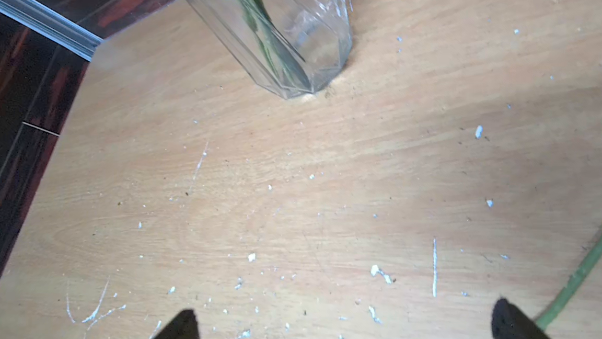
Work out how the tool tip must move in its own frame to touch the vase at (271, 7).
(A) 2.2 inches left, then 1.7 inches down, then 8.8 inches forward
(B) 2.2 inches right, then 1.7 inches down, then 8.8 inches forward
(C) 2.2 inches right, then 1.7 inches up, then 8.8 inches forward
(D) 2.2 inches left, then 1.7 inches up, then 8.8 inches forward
(D) 2.2 inches left, then 1.7 inches up, then 8.8 inches forward
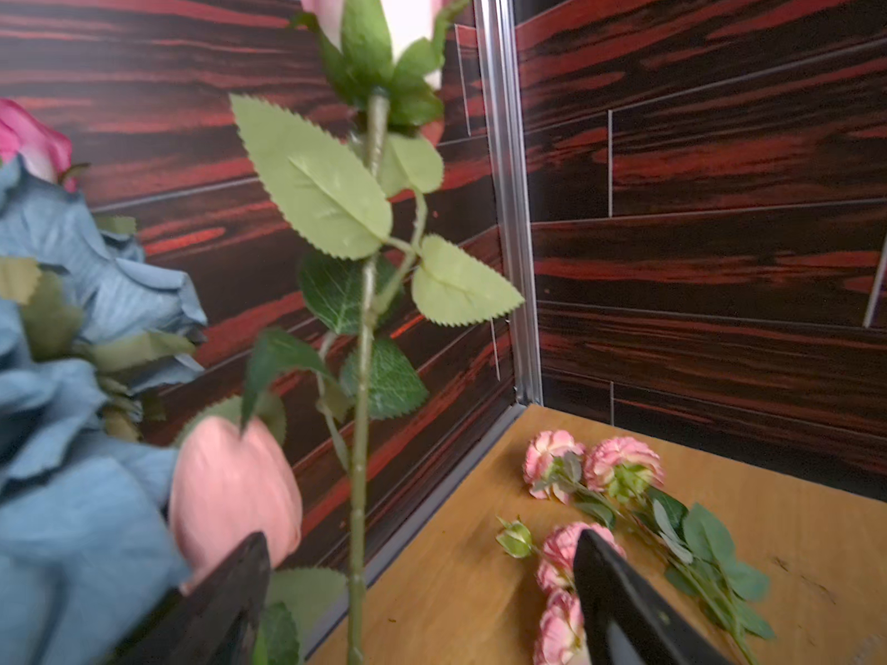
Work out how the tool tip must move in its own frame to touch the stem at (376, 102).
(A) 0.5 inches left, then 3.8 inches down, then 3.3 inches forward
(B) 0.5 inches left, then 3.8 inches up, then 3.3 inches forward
(B) 0.5 inches left, then 3.8 inches up, then 3.3 inches forward
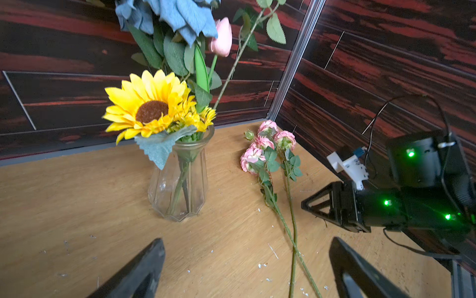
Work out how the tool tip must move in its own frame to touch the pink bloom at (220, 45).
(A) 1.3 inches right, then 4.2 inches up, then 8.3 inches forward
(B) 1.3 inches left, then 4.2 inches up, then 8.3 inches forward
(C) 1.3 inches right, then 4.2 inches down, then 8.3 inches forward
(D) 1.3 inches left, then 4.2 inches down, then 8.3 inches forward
(B) 1.3 inches left, then 4.2 inches up, then 8.3 inches forward
